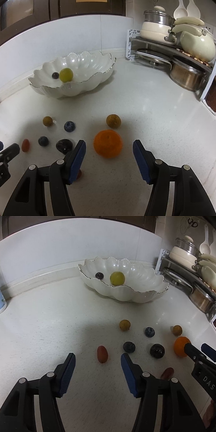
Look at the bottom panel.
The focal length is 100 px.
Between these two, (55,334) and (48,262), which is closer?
(55,334)

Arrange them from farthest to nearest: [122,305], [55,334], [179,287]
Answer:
[179,287]
[122,305]
[55,334]

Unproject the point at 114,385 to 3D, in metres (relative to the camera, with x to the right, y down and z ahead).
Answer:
(0.012, 0.094, 0.136)

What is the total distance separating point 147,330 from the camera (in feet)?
0.661

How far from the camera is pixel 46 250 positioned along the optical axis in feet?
0.774

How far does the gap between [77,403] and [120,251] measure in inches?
20.53

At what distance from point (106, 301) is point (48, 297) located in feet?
0.572

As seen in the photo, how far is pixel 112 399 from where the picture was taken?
12.0cm

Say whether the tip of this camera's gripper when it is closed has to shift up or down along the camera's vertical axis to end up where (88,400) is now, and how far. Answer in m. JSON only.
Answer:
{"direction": "down", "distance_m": 0.069}

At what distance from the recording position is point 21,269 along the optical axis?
0.749 ft

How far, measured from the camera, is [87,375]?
142mm

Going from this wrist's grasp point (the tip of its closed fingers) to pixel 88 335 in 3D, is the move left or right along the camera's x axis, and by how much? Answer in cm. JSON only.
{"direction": "left", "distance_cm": 2.4}

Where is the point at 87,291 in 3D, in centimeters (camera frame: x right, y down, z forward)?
(-5.9, -9.7, 29.2)

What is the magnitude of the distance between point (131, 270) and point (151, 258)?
23.6 cm

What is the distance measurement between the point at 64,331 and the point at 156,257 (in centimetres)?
62.1

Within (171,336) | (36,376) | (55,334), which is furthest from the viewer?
(171,336)

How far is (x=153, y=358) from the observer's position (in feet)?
0.564

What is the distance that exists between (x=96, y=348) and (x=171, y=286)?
0.497m

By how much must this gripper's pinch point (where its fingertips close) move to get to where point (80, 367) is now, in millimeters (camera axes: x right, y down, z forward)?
(-30, 29, 20)

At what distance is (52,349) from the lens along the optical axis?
0.528 feet

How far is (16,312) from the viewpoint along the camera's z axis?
0.687 ft

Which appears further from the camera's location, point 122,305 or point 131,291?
point 122,305

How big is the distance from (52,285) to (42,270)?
8.2cm

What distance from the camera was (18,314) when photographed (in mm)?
207

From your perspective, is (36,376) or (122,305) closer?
(36,376)

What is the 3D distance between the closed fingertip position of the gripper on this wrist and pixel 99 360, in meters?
0.031

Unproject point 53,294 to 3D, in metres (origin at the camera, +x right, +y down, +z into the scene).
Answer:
(-0.165, -0.093, 0.273)
